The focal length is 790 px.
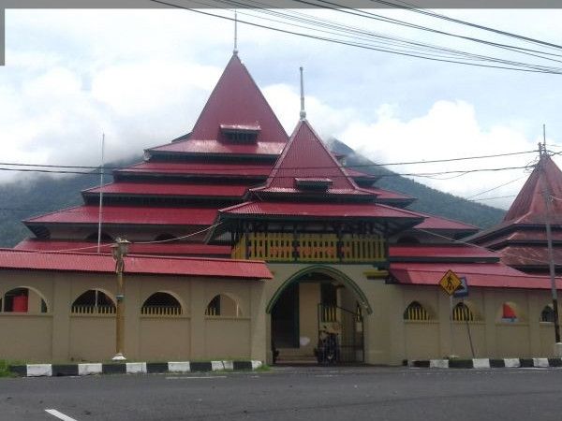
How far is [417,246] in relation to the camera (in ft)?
105

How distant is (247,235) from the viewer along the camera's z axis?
2219 centimetres

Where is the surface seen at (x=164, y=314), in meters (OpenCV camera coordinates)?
(-2.82, 2.53, 19.15)

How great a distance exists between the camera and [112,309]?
19.2 m

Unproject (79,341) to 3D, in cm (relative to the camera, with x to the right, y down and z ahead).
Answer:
(-467, 305, 1829)

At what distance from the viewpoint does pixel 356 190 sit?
79.3 ft

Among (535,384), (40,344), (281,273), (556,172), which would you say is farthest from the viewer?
(556,172)

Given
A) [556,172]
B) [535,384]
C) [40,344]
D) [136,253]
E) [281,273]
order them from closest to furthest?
1. [535,384]
2. [40,344]
3. [281,273]
4. [136,253]
5. [556,172]

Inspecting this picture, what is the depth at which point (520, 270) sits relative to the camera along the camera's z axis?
34871 mm

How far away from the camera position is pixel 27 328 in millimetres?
17889

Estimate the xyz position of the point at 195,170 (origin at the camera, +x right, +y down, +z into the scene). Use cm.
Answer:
(-346, -161, 3194)

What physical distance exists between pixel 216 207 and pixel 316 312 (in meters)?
7.53

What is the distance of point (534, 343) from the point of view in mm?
23735

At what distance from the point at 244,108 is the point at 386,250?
48.5 feet

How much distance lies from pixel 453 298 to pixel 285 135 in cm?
1465

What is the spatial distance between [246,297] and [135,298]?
2.89m

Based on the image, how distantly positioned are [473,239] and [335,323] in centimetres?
1955

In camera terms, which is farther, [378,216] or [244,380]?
[378,216]

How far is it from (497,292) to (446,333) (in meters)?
2.27

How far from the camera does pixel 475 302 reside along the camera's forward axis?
2289 cm

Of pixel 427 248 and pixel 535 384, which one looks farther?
pixel 427 248

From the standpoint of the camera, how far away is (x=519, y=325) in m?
23.7

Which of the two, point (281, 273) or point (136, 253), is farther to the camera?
point (136, 253)
